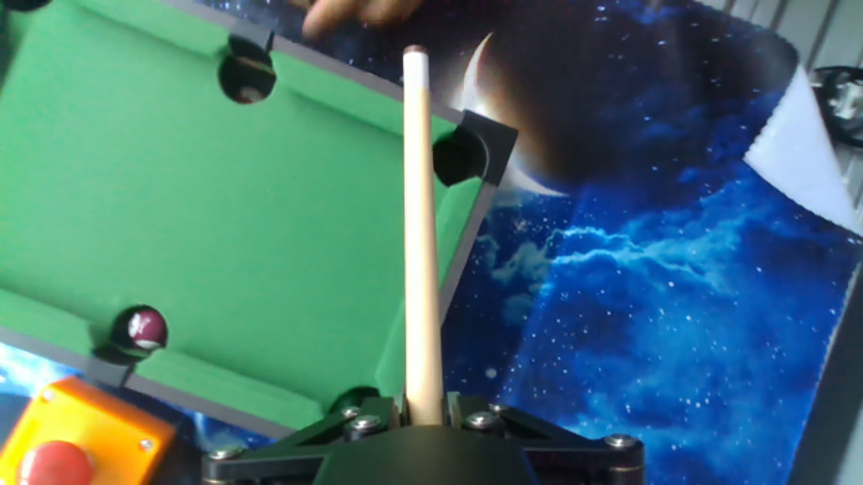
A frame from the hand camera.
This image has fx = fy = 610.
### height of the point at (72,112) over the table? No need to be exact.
Relative to the table, the height of the point at (72,112) is 5cm.

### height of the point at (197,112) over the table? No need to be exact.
Relative to the table, the height of the point at (197,112) is 5cm.

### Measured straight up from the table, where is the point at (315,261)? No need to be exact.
Relative to the table, the height of the point at (315,261) is 5cm.

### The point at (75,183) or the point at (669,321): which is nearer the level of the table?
The one that's lower is the point at (669,321).

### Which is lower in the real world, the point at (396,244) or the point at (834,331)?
Of the point at (396,244) and the point at (834,331), the point at (834,331) is lower.

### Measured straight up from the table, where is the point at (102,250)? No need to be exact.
The point at (102,250) is 5cm above the table.

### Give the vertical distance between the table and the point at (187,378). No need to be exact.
The point at (187,378) is 7cm above the table.

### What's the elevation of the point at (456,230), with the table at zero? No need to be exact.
Measured up from the table, the point at (456,230) is at 7cm.

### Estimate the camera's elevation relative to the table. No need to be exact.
The lens's height over the table is 44cm.

